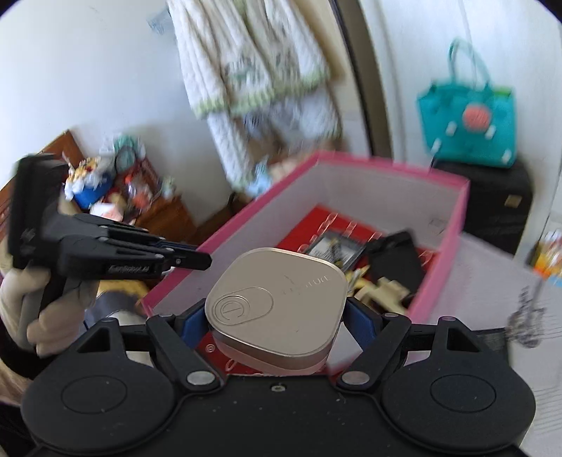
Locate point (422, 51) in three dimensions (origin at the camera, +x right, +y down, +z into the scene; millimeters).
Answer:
(474, -632, 582)

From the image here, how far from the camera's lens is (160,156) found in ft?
4.337

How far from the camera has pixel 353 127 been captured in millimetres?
1129

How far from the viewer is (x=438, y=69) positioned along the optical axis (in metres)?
0.593

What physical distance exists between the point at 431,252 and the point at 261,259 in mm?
231

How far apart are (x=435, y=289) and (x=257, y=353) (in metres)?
0.176

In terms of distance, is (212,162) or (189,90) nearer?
(189,90)

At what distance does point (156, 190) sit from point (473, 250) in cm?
123.6

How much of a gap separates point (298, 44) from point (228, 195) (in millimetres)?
1104

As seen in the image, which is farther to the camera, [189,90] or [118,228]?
[189,90]

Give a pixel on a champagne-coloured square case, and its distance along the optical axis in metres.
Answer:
[278, 302], 0.113 metres

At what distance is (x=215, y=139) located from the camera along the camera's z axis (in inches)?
37.52

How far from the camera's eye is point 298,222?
0.360 m

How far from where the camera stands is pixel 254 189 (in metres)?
1.378

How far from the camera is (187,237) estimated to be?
1219 mm

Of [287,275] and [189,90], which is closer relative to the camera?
[287,275]

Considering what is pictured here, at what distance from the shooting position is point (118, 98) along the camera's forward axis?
102.9 cm

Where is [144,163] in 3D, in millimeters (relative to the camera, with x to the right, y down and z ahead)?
(-685, -411, 1178)
